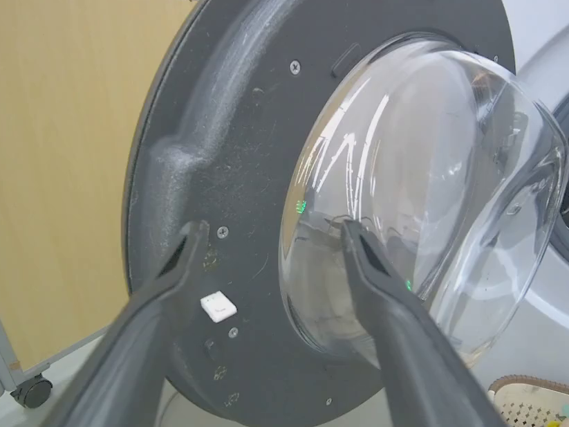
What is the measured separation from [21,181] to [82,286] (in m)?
0.26

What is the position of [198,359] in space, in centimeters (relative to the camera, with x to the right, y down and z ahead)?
(-5.7, 9.8, 22.5)

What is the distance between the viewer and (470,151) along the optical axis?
0.829 feet

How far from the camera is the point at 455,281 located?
0.26 metres

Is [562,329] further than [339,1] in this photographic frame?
Yes

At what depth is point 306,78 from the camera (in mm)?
211

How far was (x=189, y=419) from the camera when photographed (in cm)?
65.3

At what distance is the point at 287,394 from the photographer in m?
0.29

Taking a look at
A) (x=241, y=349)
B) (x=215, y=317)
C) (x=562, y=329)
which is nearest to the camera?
(x=215, y=317)

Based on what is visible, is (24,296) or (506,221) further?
(24,296)

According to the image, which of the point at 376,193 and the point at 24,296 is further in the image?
the point at 24,296

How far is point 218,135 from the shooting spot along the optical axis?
188mm

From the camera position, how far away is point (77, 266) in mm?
704

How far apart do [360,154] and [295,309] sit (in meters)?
0.13

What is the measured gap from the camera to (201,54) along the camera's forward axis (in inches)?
7.45

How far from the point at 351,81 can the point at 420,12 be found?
0.294 ft

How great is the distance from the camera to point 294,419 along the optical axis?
1.027ft

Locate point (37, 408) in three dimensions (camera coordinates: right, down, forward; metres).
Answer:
(-0.511, 0.405, 0.674)

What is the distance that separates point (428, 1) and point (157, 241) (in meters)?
0.26

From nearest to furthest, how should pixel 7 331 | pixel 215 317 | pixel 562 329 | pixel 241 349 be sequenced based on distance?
pixel 215 317, pixel 241 349, pixel 562 329, pixel 7 331

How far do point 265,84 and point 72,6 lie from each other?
0.61 metres

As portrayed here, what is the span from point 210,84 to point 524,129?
9.61 inches

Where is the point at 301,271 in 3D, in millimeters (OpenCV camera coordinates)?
(12, 42, 244)
